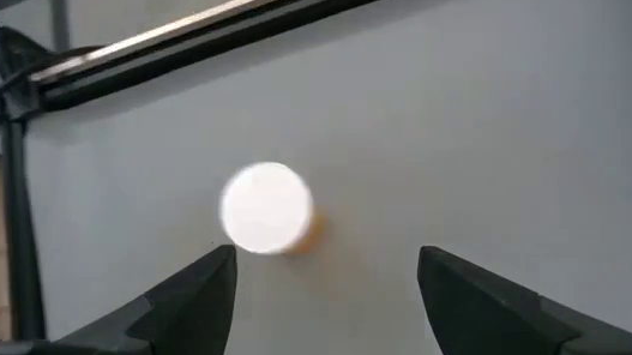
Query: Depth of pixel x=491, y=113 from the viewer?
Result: 9.7 in, roughly.
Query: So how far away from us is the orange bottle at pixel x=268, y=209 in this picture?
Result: It's 7.3 in away.
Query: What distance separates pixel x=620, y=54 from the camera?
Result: It's roughly 9.6 in from the lens.
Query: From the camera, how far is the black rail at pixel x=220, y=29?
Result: Somewhere near 10.8 in.
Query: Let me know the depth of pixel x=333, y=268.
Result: About 9.5 in.
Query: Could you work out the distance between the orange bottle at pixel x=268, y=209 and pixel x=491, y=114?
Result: 6.0 in or so.
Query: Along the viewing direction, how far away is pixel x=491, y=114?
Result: The depth is 9.7 in.
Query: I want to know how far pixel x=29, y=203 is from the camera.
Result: 11.1 in.
